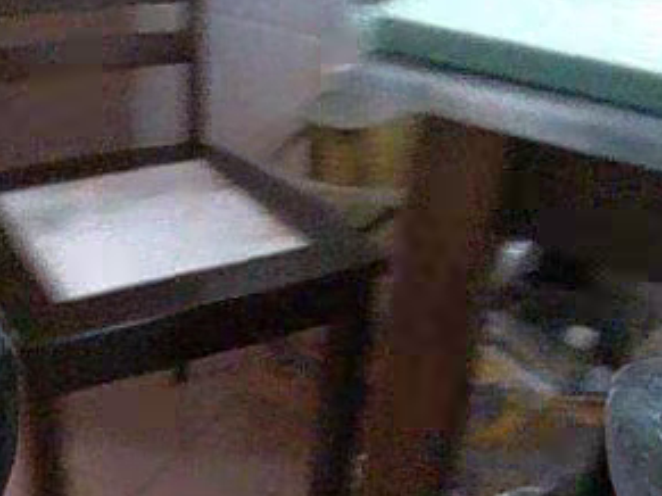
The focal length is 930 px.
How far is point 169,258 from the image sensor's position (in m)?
0.874

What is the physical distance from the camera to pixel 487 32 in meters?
0.527

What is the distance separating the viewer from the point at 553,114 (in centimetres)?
49.0

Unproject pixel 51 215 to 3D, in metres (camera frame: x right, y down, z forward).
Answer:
(-0.282, -0.033, 0.920)

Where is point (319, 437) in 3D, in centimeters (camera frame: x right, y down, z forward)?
(-1.3, 21.0, 101.6)

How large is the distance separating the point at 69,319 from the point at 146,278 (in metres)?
0.090

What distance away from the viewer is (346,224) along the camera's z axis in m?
0.963

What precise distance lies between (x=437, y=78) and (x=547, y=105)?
0.062 meters

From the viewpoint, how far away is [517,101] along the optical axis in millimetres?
501

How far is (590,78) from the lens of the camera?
0.504 metres

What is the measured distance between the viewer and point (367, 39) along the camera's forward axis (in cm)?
54.7

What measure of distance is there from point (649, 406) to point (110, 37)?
1.032 metres

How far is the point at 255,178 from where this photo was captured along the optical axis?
1042 millimetres

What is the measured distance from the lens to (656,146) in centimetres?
47.4

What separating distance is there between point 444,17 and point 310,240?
1.346ft

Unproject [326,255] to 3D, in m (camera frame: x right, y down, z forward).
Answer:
(-0.005, 0.008, 0.905)

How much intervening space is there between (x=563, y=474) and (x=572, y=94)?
0.540 meters
